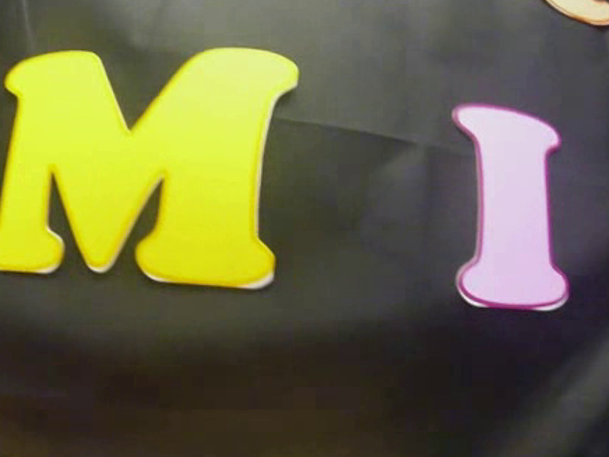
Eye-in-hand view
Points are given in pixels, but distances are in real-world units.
The Euclidean distance from the spot at <460, 90> to the spot at <126, 62> measures 44 centimetres.
The Euclidean distance from the spot at <310, 273> to the spot at <535, 323> measures 33 centimetres.
The Euclidean distance from the spot at <141, 125> to the spot at <569, 380> measures 71 centimetres.
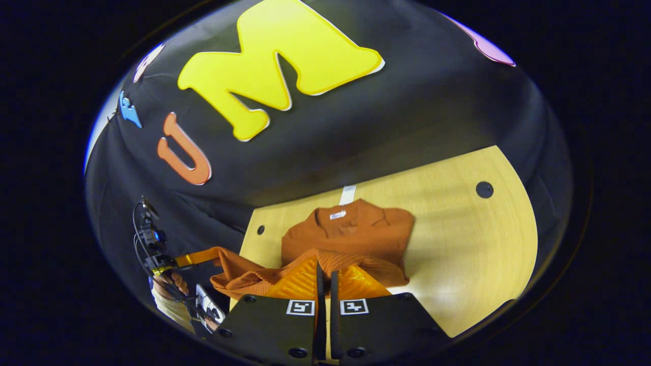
The Euclidean distance from the spot at <411, 160> to the spot at <462, 154> measures 19 centimetres.
The Euclidean distance from the spot at <411, 183> to the spot at <415, 153> measures 11 centimetres.
The Euclidean distance from the spot at <260, 106> to the spot at <257, 149> measures 13 centimetres.
